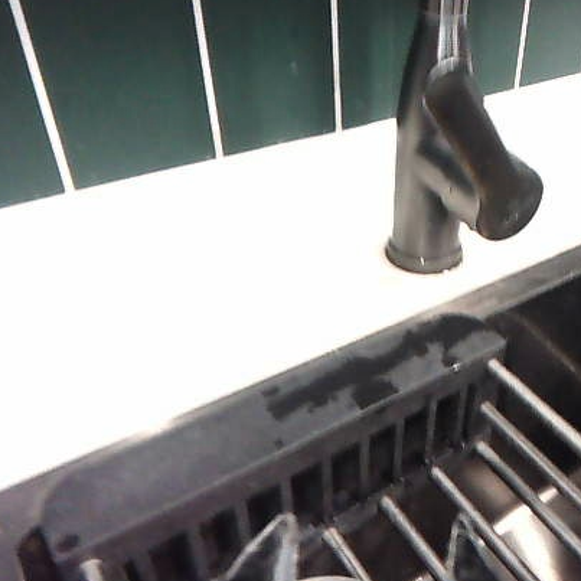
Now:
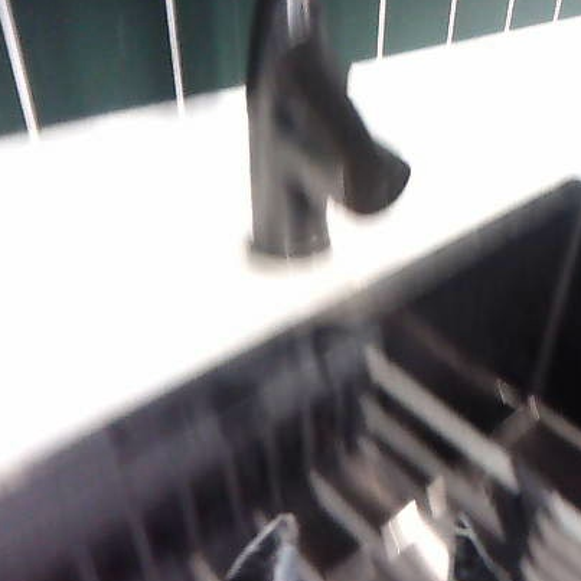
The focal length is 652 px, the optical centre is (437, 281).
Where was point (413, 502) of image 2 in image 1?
[522, 506]
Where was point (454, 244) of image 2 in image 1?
[578, 262]
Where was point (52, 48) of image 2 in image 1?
[240, 80]
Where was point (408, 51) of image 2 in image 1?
[545, 80]
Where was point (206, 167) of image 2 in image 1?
[356, 184]
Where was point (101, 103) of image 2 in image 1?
[275, 126]
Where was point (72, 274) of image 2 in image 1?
[242, 272]
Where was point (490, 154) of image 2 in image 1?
out of view
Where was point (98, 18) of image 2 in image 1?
[278, 54]
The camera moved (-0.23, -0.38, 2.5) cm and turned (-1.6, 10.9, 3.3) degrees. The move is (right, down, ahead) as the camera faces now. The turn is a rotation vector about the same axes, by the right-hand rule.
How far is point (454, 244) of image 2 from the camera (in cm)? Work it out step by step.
Match in image 1: (578, 262)
Lens distortion: small
Without the rotation = (578, 262) rotated by (1.6, -10.9, -3.3) degrees = (450, 240)
Disparity in x = 450 - 454 = -4 px, too small to triangulate
Estimated depth: about 39.2 cm
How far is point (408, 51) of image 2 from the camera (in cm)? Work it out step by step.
Match in image 1: (545, 80)
Lens distortion: small
Without the rotation = (545, 80) rotated by (1.6, -10.9, -3.3) degrees = (408, 60)
Disparity in y = 60 - 51 = 9 px, too small to triangulate
Estimated depth: about 48.3 cm
